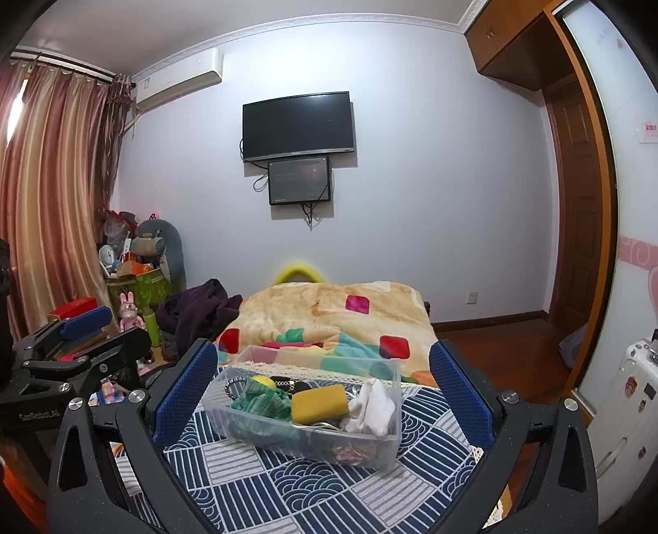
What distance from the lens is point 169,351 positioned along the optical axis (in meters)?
0.848

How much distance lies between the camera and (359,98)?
1.400 metres

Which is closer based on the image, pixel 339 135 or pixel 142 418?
pixel 142 418

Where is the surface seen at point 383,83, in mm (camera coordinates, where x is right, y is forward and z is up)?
(426, 1351, 1305)

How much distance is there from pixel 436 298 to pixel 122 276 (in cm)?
218.6

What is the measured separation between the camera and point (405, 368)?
0.568 metres

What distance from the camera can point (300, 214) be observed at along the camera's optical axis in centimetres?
163.4

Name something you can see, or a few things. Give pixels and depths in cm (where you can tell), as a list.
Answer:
- yellow sponge [320, 403]: 25.8 cm
- blue-and-white patterned cloth [312, 489]: 21.3 cm
- white suitcase [625, 403]
- yellow ball [263, 381]
- orange patchwork blanket [329, 308]: 86.2 cm
- green striped cloth [261, 403]: 27.8 cm

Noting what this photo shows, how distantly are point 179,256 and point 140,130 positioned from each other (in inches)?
50.08

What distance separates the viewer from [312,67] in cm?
136.1

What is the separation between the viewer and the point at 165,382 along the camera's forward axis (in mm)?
81

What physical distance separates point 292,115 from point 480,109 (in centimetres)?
138.1

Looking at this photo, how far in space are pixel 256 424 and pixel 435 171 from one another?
5.618ft

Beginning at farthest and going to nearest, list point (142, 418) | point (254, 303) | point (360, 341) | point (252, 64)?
1. point (252, 64)
2. point (254, 303)
3. point (360, 341)
4. point (142, 418)

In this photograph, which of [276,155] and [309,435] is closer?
[309,435]

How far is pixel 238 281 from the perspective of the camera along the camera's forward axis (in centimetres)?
178.7

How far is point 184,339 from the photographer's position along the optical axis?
80.0 centimetres

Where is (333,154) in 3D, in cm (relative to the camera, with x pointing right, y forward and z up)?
(7.6, 151.6, 76.6)
